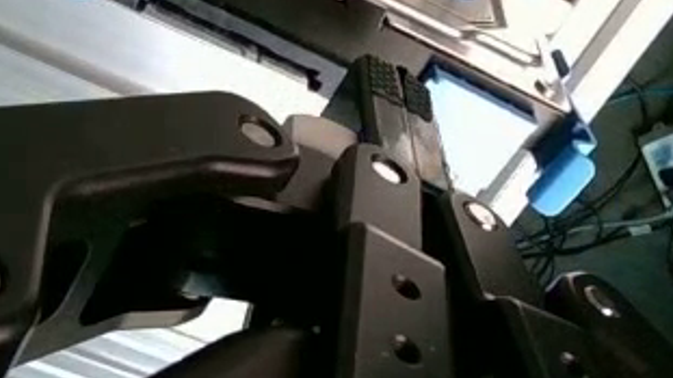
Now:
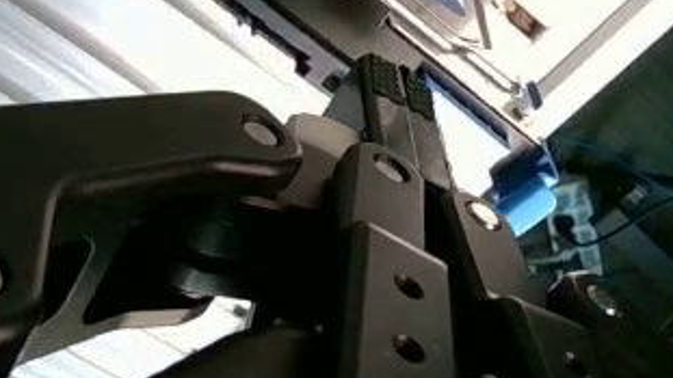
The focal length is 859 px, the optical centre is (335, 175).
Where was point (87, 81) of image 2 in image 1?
hidden
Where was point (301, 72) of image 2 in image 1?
[313, 87]
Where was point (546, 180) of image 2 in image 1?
[581, 147]
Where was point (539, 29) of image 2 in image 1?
out of view
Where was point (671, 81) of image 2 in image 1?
out of view
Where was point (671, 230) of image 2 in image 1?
out of view
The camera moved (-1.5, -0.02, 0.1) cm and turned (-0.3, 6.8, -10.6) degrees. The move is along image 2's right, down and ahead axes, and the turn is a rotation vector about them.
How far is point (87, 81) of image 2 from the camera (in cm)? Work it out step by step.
In image 1: hidden, so can't triangulate
Estimated depth ≈ 36.0 cm
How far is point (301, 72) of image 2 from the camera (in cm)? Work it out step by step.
In image 1: (313, 87)
Lens distortion: small
Corrected for the turn = (313, 87) rotated by (0.3, -6.8, 10.6) degrees = (228, 70)
Disparity in x = 228 - 301 = -73 px
Pixels from centre = 228 - 335 = -107 px
Depth = (focal length * move right - pixels from centre * move ahead) / disparity = (859 * (-1.5) - (-107) * 0.1) / (-73) = (-1288.5 - (-10.7)) / (-73) = -1277.8 / (-73) = 17.5 cm
